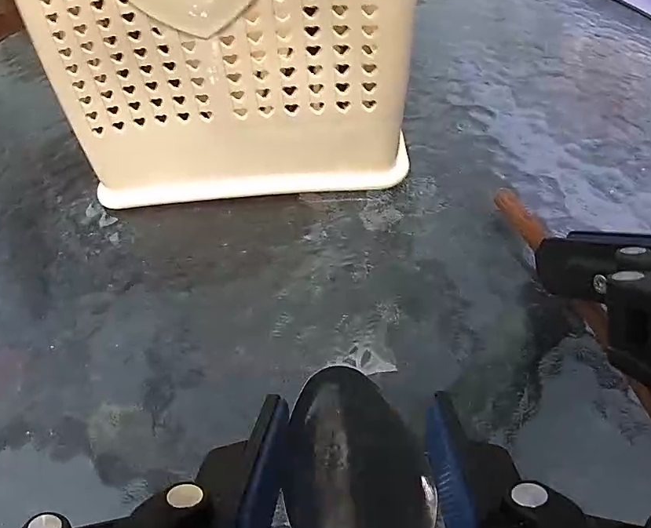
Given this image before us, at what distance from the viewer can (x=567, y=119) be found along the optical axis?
0.221 meters

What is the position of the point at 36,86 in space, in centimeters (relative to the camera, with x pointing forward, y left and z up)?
(29.6, 21.8, 13.3)

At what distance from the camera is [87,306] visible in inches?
6.39

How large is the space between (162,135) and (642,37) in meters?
0.381

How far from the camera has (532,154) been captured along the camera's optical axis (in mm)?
202

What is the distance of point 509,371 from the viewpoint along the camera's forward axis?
0.136 metres

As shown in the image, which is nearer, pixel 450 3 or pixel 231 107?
pixel 231 107

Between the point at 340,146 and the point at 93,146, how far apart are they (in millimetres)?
97

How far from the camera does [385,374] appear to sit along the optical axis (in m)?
0.139

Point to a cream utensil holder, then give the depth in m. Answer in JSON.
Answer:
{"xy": [221, 13], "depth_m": 0.130}

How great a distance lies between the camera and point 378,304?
15.5 cm

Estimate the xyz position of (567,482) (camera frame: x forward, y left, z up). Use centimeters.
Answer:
(11.2, -6.6, -6.1)

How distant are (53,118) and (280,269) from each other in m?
0.202

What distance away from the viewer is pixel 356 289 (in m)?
0.159

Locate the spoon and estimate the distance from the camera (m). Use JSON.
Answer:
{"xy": [356, 478], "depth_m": 0.102}

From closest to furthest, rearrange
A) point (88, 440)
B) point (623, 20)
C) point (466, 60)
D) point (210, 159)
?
point (88, 440) → point (210, 159) → point (466, 60) → point (623, 20)

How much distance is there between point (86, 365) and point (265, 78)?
113mm

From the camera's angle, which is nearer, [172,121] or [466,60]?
[172,121]

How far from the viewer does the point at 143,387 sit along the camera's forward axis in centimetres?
14.0
